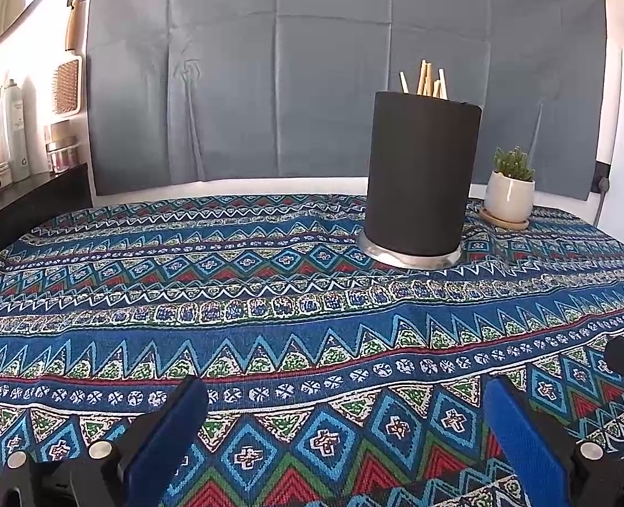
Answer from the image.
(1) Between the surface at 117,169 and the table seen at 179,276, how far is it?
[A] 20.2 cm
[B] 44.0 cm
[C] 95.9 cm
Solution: B
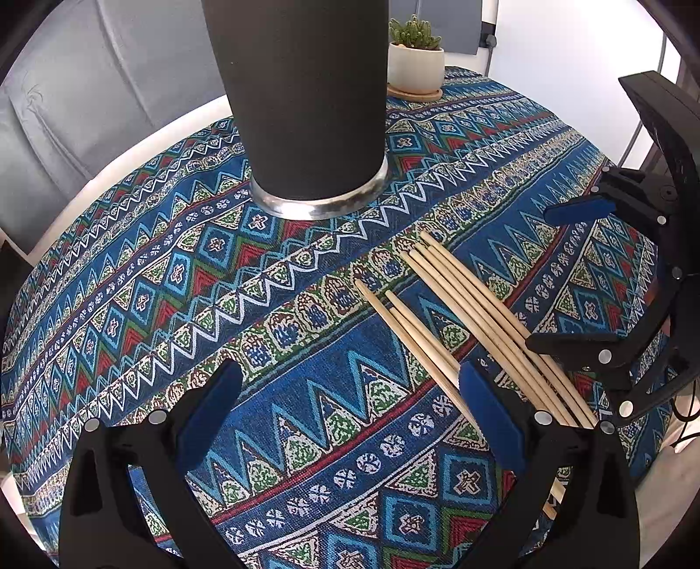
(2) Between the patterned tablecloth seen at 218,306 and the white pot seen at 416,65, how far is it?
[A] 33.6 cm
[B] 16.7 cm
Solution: A
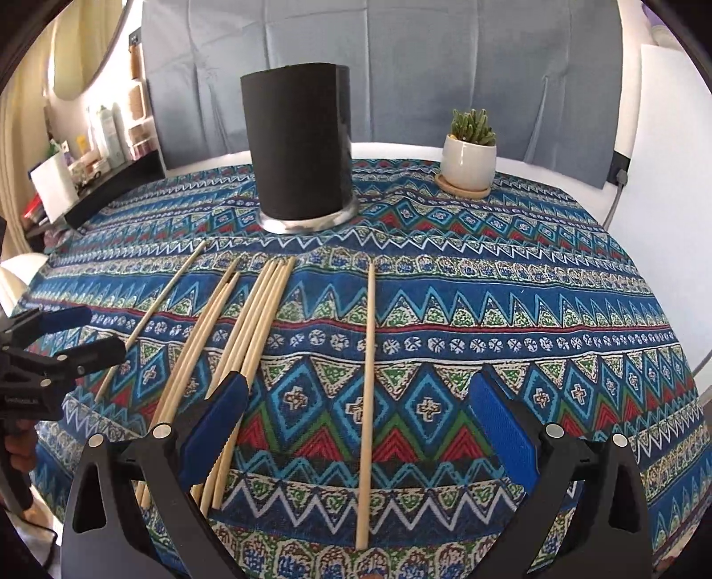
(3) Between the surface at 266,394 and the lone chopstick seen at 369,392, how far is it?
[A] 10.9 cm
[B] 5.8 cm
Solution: B
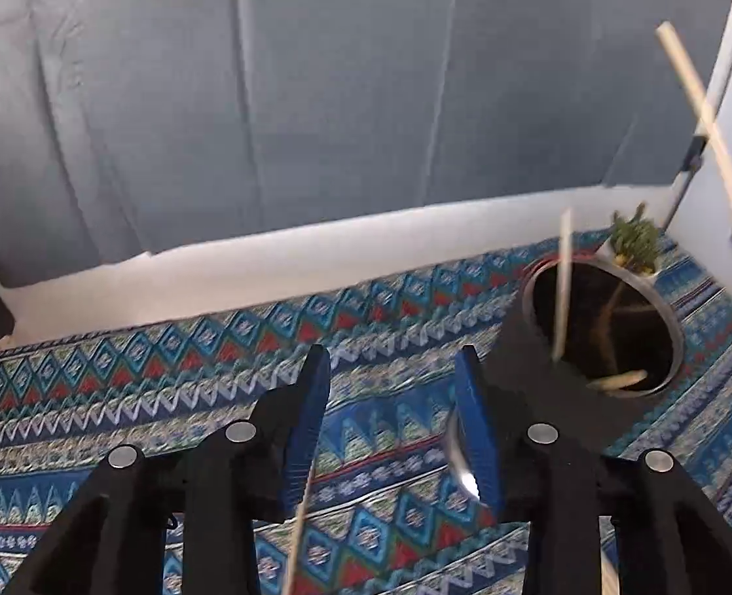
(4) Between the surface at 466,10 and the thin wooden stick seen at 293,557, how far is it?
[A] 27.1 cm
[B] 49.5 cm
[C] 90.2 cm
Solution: B
